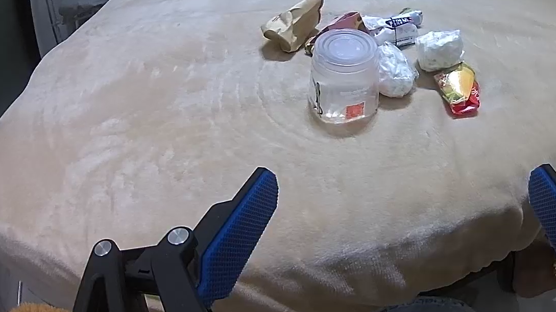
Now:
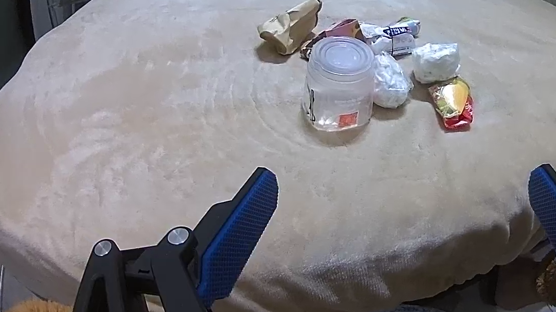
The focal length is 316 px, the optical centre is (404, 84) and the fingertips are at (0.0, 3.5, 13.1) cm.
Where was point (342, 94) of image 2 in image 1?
[347, 85]
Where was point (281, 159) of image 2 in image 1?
[289, 155]
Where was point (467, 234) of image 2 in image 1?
[480, 218]
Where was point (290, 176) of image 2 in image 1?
[298, 170]
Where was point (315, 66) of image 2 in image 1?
[319, 59]
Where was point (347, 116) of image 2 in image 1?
[354, 107]
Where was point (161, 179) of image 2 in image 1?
[171, 180]
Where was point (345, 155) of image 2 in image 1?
[353, 146]
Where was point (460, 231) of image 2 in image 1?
[473, 216]
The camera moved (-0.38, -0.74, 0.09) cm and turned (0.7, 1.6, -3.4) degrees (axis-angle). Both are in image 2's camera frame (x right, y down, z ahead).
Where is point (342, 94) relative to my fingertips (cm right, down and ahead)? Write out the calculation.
In image 1: (347, 85)
Lens distortion: small
Without the rotation = (347, 85) rotated by (-0.7, -1.6, 3.4) degrees = (338, 85)
Disparity in y = 85 - 94 = -9 px, too small to triangulate
Depth by eye ≈ 27.2 cm
Right of the camera ≈ -5.5 cm
Down from the camera ≈ 0.9 cm
From the fingertips = (right, down, depth) - fingertips = (-5.5, 0.9, 27.2) - (0.0, 3.5, 13.1) = (-5.5, -2.6, 14.1) cm
If I closed now, would that point be between the fingertips? no
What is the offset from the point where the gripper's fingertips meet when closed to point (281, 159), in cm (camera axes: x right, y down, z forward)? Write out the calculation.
In image 1: (289, 155)
Lens distortion: small
Without the rotation = (289, 155) rotated by (-0.7, -1.6, 3.4) degrees = (274, 153)
Disparity in x = 274 - 281 = -7 px, too small to triangulate
Depth by eye ≈ 25.3 cm
Right of the camera ≈ -10.7 cm
Down from the camera ≈ 6.5 cm
From the fingertips = (right, down, depth) - fingertips = (-10.7, 6.5, 25.3) - (0.0, 3.5, 13.1) = (-10.7, 3.0, 12.2) cm
If I closed now, would that point be between the fingertips? no
